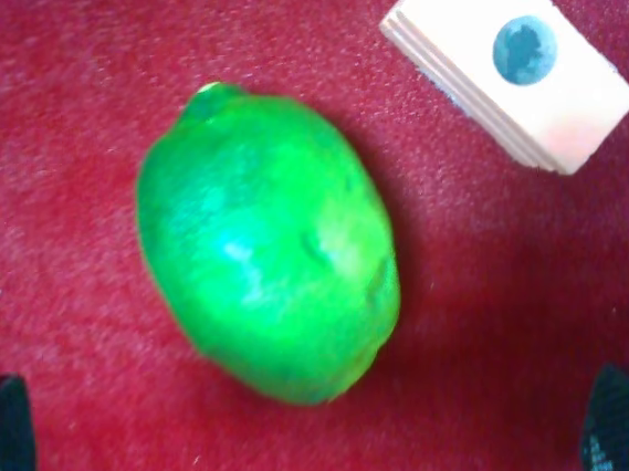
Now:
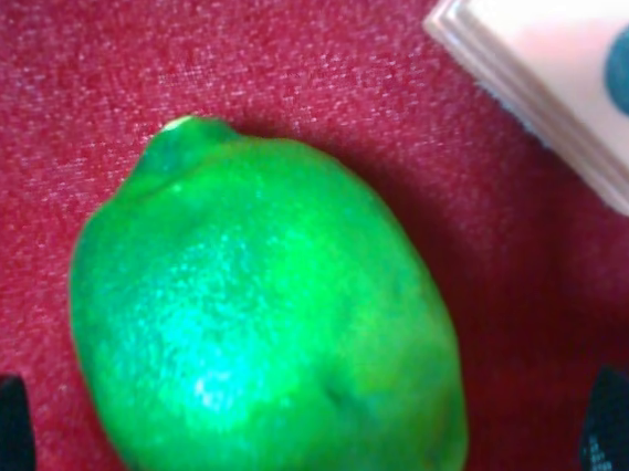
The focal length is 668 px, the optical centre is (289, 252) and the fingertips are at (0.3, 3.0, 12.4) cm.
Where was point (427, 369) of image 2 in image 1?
[368, 241]
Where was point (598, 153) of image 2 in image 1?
[496, 113]
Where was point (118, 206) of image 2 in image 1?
[171, 135]
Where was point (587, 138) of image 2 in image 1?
[487, 102]
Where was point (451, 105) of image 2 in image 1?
[400, 85]
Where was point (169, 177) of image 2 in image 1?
[204, 117]
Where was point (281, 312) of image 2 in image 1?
[276, 193]
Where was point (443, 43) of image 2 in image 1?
[393, 40]
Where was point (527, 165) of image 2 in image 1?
[456, 130]
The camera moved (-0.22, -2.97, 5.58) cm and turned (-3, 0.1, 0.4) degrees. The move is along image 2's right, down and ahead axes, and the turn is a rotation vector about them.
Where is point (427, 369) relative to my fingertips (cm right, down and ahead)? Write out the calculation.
Same point in image 1: (368, 241)
Lens distortion: small
Corrected for the turn = (368, 241) rotated by (3, -0.1, -0.4) degrees = (367, 205)
Parallax in y = 205 - 369 = -164 px
Pixels from centre = 205 - 252 = -47 px
Depth = (focal length * move down - pixels from centre * move ahead) / parallax = (668 * (-2.97) - (-47) * 5.58) / (-164) = (-1983.96 - (-262.26)) / (-164) = -1721.7 / (-164) = 10.5 cm
Right of the camera = (x - centre x) * depth / focal length = (427 - 289) * 10.5 / 668 = 2.2 cm
Down from the camera = (y - centre y) * depth / focal length = (369 - 252) * 10.5 / 668 = 1.8 cm
Offset = (right, down, depth) - fingertips = (2.2, 1.8, 10.5) - (0.3, 3.0, 12.4) = (1.9, -1.2, -1.9) cm
Would closing now pinch that exact spot? maybe
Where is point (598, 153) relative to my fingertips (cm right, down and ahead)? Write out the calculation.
Same point in image 1: (496, 113)
Lens distortion: small
Corrected for the turn = (496, 113) rotated by (3, -0.1, -0.4) degrees = (496, 75)
Parallax in x = 496 - 598 = -102 px
Pixels from centre = 496 - 289 = 207 px
Depth = (focal length * move right - pixels from centre * move ahead) / parallax = (668 * (-0.22) - 207 * 5.58) / (-102) = (-146.96 - 1155.06) / (-102) = -1302.02 / (-102) = 12.8 cm
Right of the camera = (x - centre x) * depth / focal length = (598 - 289) * 12.8 / 668 = 5.9 cm
Down from the camera = (y - centre y) * depth / focal length = (153 - 252) * 12.8 / 668 = -1.9 cm
Offset = (right, down, depth) - fingertips = (5.9, -1.9, 12.8) - (0.3, 3.0, 12.4) = (5.6, -4.9, 0.4) cm
Would closing now pinch that exact spot? no
